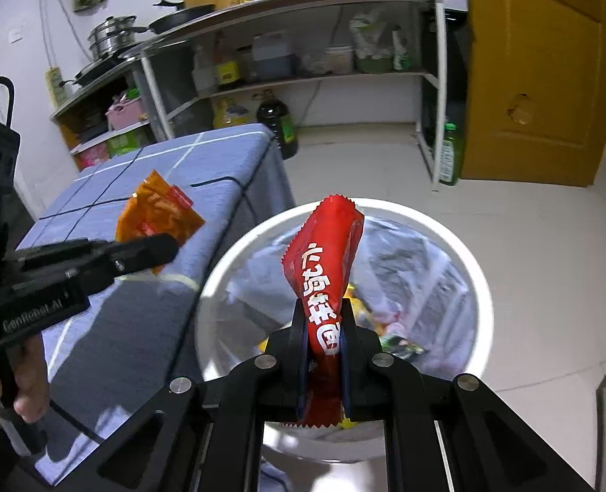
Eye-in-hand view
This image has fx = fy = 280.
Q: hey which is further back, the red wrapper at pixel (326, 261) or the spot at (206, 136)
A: the spot at (206, 136)
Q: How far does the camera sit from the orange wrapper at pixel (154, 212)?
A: approximately 5.4 inches
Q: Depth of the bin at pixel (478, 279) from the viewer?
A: approximately 7.3 inches
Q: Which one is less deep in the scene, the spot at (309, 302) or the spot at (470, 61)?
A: the spot at (309, 302)
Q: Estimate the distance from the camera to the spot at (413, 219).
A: approximately 9.7 inches
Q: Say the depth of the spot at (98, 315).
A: approximately 8.1 inches
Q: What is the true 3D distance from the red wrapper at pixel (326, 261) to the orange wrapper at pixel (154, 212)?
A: approximately 4.0 inches
